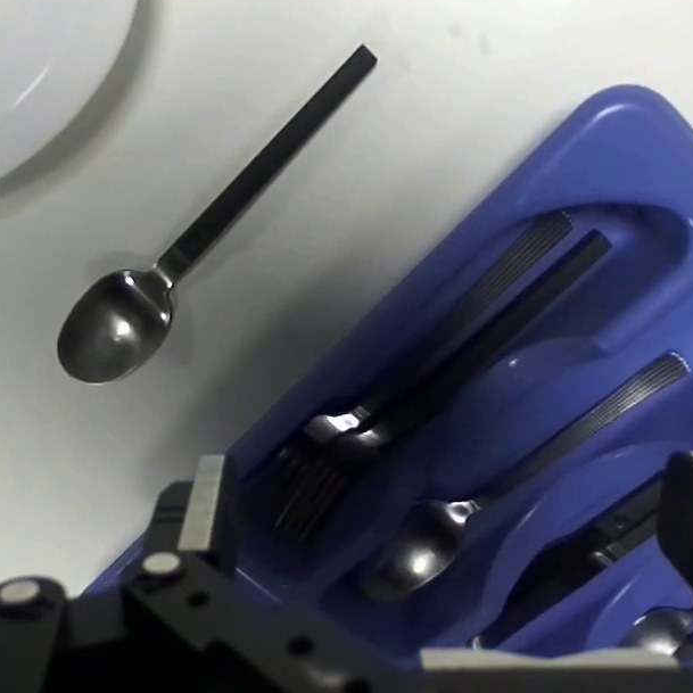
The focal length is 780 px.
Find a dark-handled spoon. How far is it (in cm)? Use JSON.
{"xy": [262, 173], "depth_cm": 32.8}
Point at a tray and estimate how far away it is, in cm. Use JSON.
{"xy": [609, 156], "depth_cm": 27.1}
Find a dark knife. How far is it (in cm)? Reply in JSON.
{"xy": [551, 578], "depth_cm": 39.1}
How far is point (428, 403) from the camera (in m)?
0.356
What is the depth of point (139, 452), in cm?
39.8
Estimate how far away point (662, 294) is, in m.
0.295
